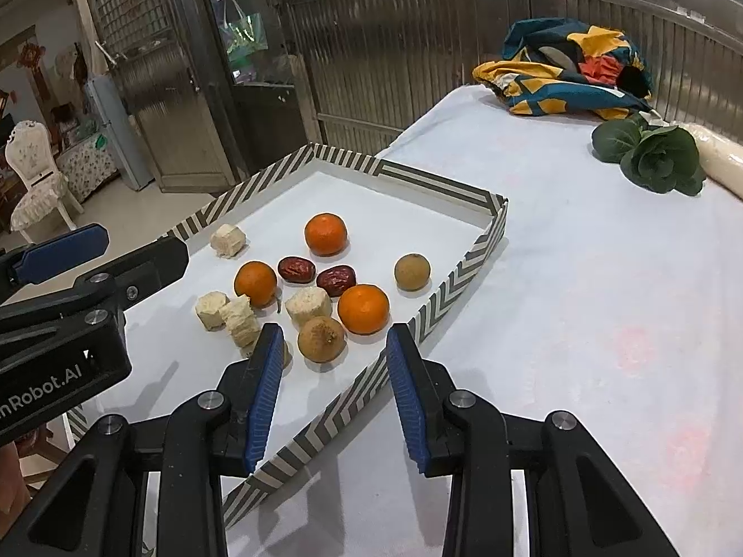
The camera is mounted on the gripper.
Input: Let's figure out how wide the round pale-brown fruit at pixel 321,338 is.
Output: 0.028 m
Input: Can you tell whether the small round brown fruit at pixel 411,270 is broader than 0.04 m? Write 1 for yes and 0 for no.
Output: 0
Input: narrower than 0.017 m, the orange at pixel 361,308? Write 1 for yes and 0 for no.
Output: 0
Input: In the actual world, the orange at pixel 361,308 is how far from the small round brown fruit at pixel 411,270?
Output: 0.046 m
Input: Along the viewing direction, how far away is the orange at pixel 361,308?
Output: 0.204 m
Input: i need the depth for the small round brown fruit at pixel 411,270
Output: 0.225 m
